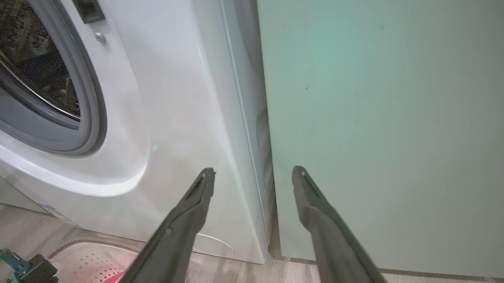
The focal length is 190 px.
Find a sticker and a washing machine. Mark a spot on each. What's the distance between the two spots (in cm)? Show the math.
Sticker: pixel (48, 207), depth ~ 47.7 cm
Washing machine: pixel (100, 100), depth ~ 21.6 cm
Offset across the image ~ 41.7 cm
Depth offset = 47.7 - 21.6 = 26.1 cm
Distance = sqrt(offset across the image**2 + depth offset**2) = sqrt(41.7**2 + 26.1**2) = 49.2 cm
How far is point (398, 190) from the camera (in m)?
0.192
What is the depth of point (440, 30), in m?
0.105
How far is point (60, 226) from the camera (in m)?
0.600
